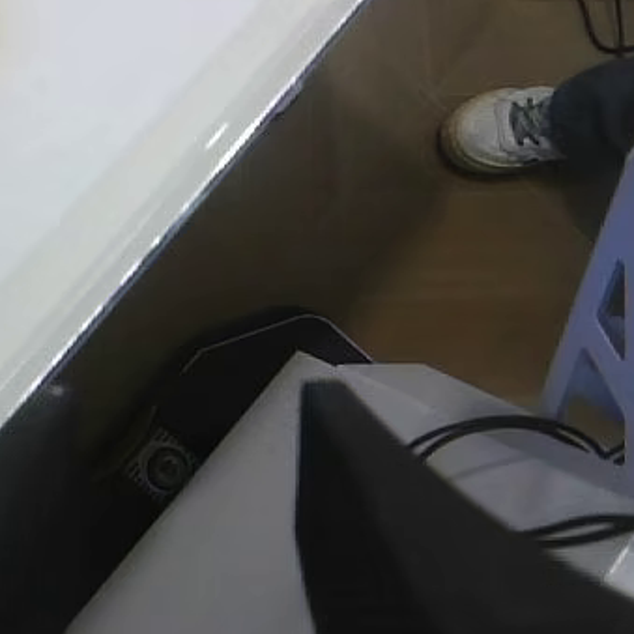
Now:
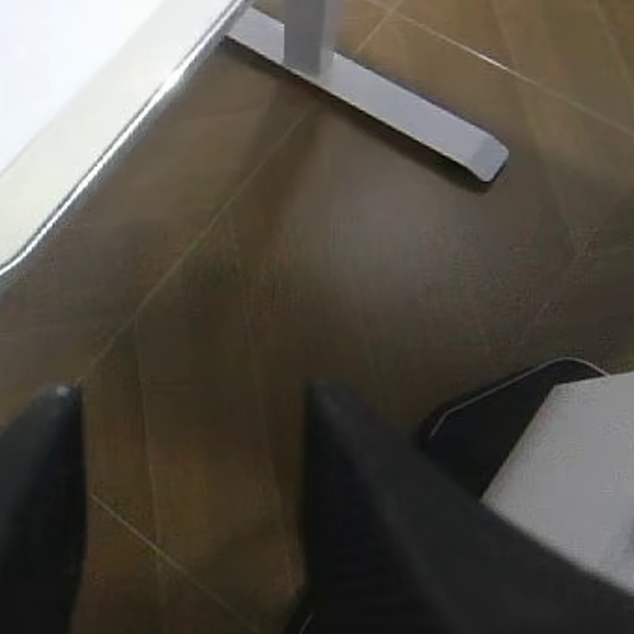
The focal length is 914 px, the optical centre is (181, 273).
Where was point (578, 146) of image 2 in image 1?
[366, 86]
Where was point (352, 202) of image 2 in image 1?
hidden
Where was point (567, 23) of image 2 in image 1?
out of view
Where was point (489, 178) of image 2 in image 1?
hidden
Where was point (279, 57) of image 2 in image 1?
out of view
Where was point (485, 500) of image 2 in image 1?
[220, 446]
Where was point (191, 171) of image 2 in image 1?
out of view
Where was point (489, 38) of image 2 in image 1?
out of view
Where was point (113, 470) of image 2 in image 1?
out of view
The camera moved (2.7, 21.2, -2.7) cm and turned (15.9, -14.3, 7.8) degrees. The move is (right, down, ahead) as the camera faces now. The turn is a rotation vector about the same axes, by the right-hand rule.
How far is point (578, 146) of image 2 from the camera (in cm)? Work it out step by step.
Same point in image 1: (366, 86)
Lens distortion: small
Without the rotation = (366, 86) rotated by (-15.9, 14.3, -7.8) degrees = (603, 297)
Shift in y = 297 - 146 = 151 px
Pixels from centre = 297 - 273 = 24 px
Depth = (focal length * move down - pixels from centre * move ahead) / shift = (914 * 21.2 - 24 * (-2.7)) / 151 = (19376.8 - (-64.8)) / 151 = 19441.6 / 151 = 128.8 cm
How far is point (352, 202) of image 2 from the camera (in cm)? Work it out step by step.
Same point in image 1: hidden, so can't triangulate
Depth by eye ~ 128.1 cm
